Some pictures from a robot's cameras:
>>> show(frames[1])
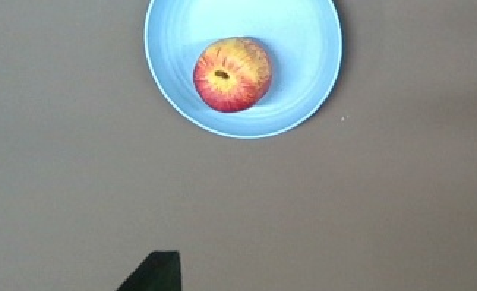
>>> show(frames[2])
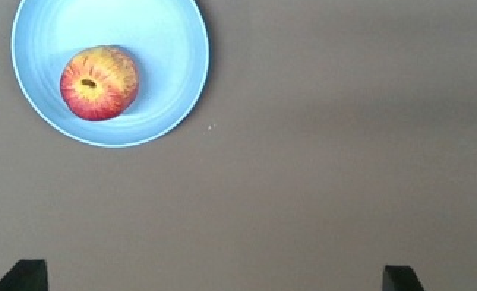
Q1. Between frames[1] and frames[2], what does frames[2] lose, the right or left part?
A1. left

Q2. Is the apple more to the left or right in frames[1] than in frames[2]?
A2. right

